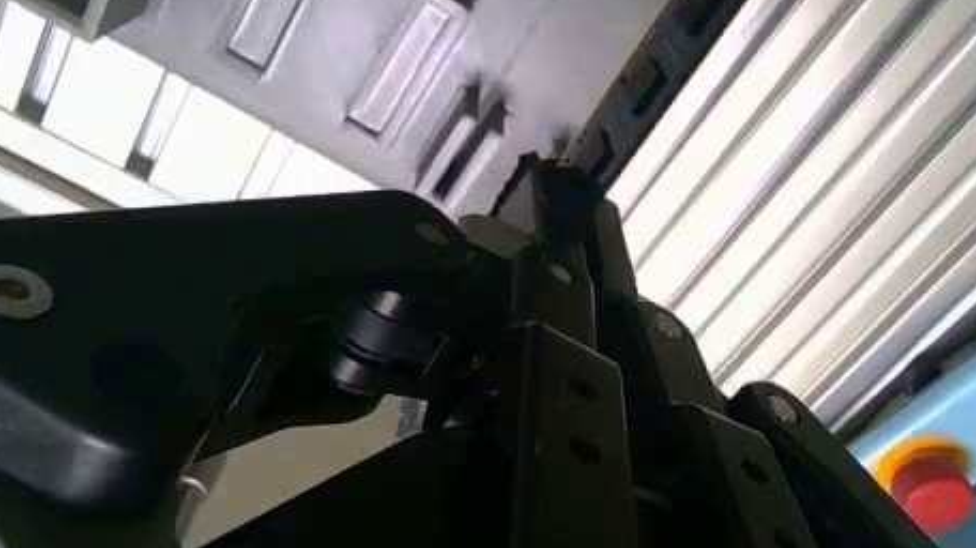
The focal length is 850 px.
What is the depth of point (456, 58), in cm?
27.7
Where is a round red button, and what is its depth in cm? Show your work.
Location: (932, 489)
Edges: (910, 459), (960, 525)
Apparent size = sqrt((960 - 910)**2 + (525 - 459)**2) = 83 px
Physical size ~ 3.1 cm
Distance = focal length * physical size / apparent size = 850 * 3.1 / 83 = 31.7 cm
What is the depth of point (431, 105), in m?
0.284
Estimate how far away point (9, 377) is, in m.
0.064
